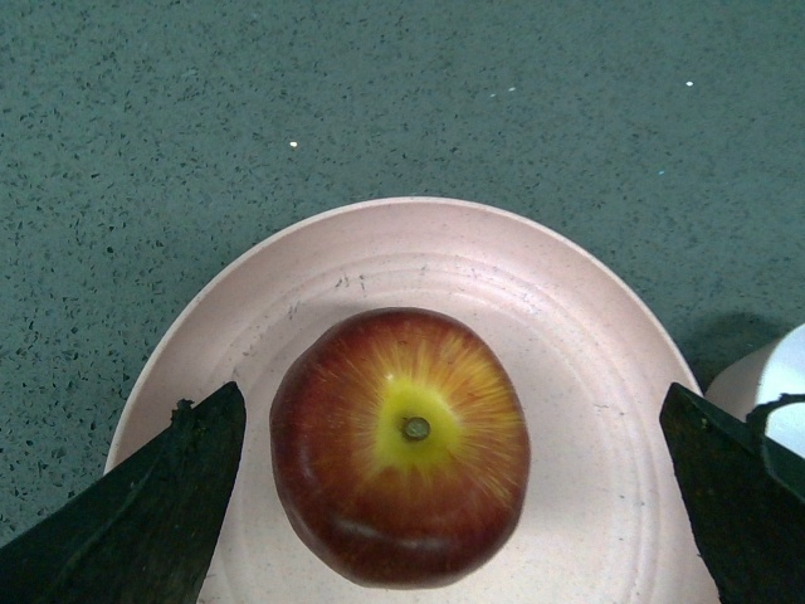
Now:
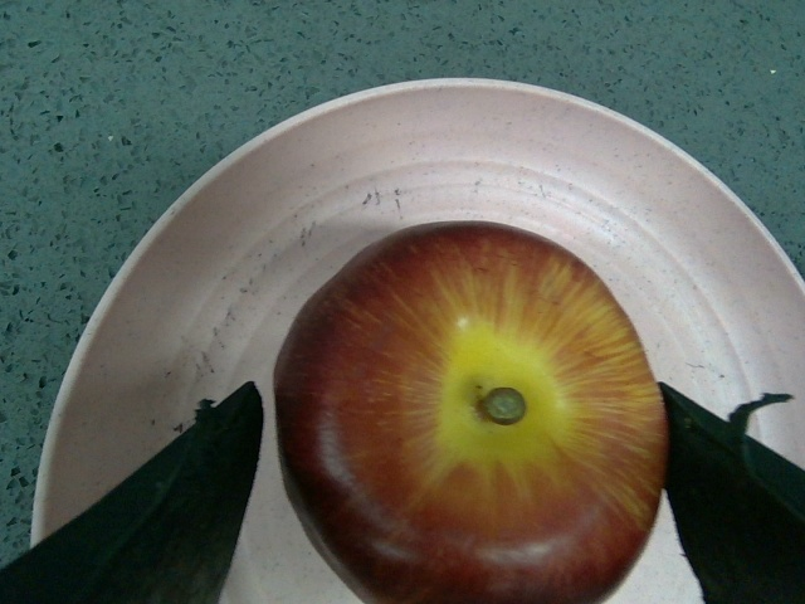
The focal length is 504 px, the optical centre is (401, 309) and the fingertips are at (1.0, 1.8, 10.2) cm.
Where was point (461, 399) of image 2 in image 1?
[390, 425]
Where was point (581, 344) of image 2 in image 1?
[466, 388]
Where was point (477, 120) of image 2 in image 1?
[419, 224]
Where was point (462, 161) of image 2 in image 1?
[411, 253]
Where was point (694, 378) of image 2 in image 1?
[600, 415]
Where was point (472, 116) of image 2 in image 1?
[415, 221]
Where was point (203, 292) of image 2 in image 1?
[215, 356]
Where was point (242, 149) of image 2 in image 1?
[245, 254]
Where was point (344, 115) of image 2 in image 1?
[319, 226]
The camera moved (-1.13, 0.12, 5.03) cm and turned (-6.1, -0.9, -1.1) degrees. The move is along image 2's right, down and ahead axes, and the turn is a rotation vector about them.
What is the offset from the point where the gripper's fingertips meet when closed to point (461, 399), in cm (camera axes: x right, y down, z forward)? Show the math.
In image 1: (390, 425)
Lens distortion: small
With the camera's turn undone = (390, 425) rotated by (6.1, 0.9, 1.1) degrees = (396, 369)
Disparity in x = 396 - 461 = -65 px
Pixels from centre = 396 - 401 = -5 px
Depth = (focal length · move right - pixels from centre · move ahead) / disparity = (504 · (-1.13) - (-5) · 5.03) / (-65) = (-569.52 - (-25.15)) / (-65) = -544.37 / (-65) = 8.4 cm
Right of the camera = (x - centre x) · depth / focal length = (461 - 401) · 8.4 / 504 = 1.0 cm
Down from the camera = (y - centre y) · depth / focal length = (399 - 309) · 8.4 / 504 = 1.5 cm
Offset = (right, down, depth) - fingertips = (1.0, 1.5, 8.4) - (1.0, 1.8, 10.2) = (0.0, -0.3, -1.8) cm
Between the fingers? maybe
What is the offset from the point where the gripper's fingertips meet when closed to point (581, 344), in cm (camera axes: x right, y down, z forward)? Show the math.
In image 1: (466, 388)
Lens distortion: small
With the camera's turn undone = (466, 388) rotated by (6.1, 0.9, 1.1) degrees = (472, 335)
Disparity in x = 472 - 581 = -109 px
Pixels from centre = 472 - 401 = 71 px
Depth = (focal length · move right - pixels from centre · move ahead) / disparity = (504 · (-1.13) - 71 · 5.03) / (-109) = (-569.52 - 357.13) / (-109) = -926.65 / (-109) = 8.5 cm
Right of the camera = (x - centre x) · depth / focal length = (581 - 401) · 8.5 / 504 = 3.0 cm
Down from the camera = (y - centre y) · depth / focal length = (344 - 309) · 8.5 / 504 = 0.6 cm
Offset = (right, down, depth) - fingertips = (3.0, 0.6, 8.5) - (1.0, 1.8, 10.2) = (2.0, -1.2, -1.7) cm
Between the fingers? no
